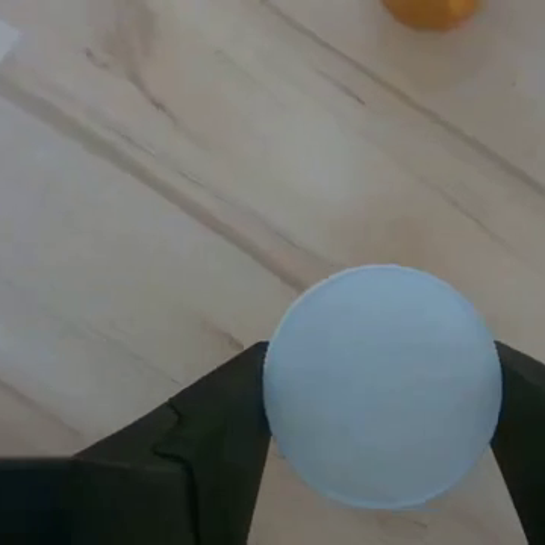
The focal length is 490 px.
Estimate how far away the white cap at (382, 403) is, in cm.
8.9
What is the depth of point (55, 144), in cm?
16.0
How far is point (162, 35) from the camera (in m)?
0.163
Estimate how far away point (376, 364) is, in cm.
8.9
